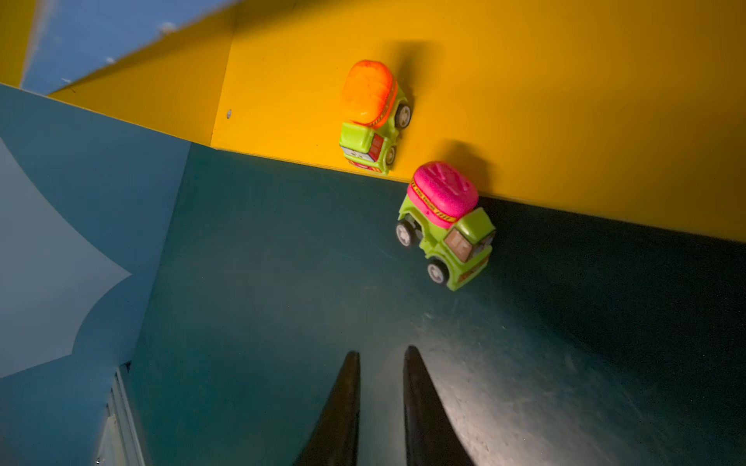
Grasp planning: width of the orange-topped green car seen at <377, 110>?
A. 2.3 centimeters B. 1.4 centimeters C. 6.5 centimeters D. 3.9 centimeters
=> D. 3.9 centimeters
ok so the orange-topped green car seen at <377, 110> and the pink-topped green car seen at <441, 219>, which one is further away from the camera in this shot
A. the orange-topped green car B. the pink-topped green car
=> A. the orange-topped green car
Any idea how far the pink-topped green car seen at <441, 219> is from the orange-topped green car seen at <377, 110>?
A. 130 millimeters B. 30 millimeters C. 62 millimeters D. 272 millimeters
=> C. 62 millimeters
